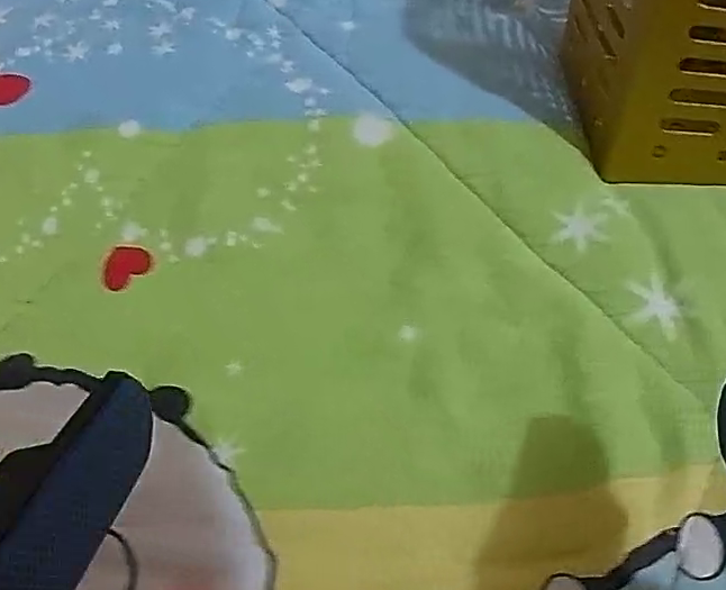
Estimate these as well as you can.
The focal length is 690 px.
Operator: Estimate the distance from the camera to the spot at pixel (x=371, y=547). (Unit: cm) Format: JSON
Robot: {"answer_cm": 13.6}
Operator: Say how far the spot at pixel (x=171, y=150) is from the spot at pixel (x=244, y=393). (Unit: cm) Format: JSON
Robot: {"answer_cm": 8.5}
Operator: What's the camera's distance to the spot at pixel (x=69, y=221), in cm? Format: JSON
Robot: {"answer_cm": 18.5}
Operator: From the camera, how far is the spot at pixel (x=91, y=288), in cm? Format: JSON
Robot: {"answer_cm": 17.3}
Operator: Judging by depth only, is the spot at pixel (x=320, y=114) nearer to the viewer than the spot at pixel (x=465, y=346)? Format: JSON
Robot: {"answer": false}
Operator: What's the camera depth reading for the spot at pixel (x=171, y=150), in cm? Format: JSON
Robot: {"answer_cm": 20.1}
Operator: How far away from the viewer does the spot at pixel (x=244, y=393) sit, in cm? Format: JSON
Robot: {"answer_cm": 15.6}
